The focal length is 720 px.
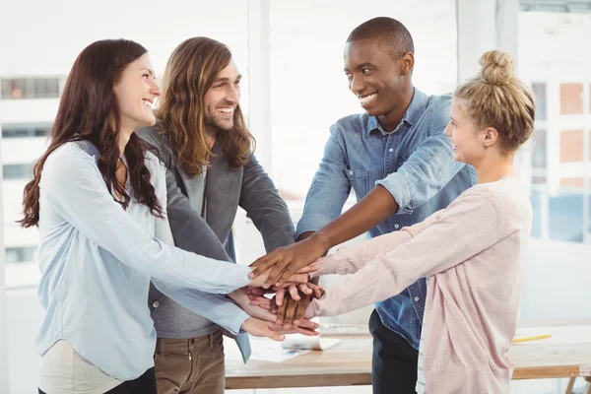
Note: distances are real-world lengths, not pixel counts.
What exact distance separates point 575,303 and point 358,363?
2.24 meters

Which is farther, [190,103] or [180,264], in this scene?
[190,103]

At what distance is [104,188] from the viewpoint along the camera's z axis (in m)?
1.68

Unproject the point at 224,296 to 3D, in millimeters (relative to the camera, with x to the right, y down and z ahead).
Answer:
(-212, 297, 2145)

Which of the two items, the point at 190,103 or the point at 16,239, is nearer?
the point at 190,103

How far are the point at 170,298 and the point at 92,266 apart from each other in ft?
1.55

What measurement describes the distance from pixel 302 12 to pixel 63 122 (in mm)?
2838

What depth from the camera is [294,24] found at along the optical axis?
438 centimetres

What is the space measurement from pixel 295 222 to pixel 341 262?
7.45 ft

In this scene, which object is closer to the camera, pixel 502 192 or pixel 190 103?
pixel 502 192

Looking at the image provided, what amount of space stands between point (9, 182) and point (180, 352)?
2.44 m

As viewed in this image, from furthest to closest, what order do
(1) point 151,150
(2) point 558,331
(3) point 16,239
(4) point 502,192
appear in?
(3) point 16,239 > (2) point 558,331 > (1) point 151,150 > (4) point 502,192

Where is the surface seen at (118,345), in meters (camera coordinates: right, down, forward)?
(-0.41, 0.35, 1.69)

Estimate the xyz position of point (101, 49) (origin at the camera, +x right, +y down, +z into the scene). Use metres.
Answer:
(-0.48, -0.37, 1.79)

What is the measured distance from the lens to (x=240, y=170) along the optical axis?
223 centimetres

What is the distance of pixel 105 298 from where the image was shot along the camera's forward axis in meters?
1.68

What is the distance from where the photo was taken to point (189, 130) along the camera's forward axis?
212 centimetres

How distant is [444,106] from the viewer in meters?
2.18

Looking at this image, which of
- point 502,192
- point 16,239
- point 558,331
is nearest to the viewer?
point 502,192

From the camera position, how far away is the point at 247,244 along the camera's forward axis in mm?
4273

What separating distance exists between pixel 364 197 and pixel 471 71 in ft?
8.99

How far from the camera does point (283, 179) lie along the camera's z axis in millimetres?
4461

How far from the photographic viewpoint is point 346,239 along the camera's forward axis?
2002 millimetres
